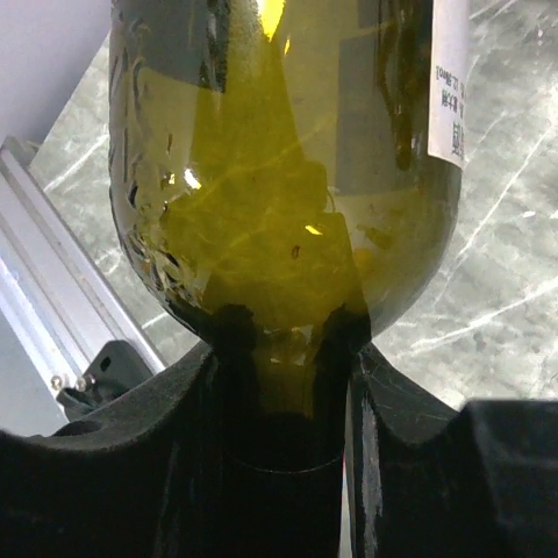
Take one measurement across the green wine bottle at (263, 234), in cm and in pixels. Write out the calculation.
Actual size ≈ 6.8 cm
Endpoints: (120, 234), (449, 234)
Size in the image = 449 - 120 = 329 px
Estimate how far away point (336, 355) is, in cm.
10.6
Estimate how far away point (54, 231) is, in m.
0.37
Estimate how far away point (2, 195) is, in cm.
39.7
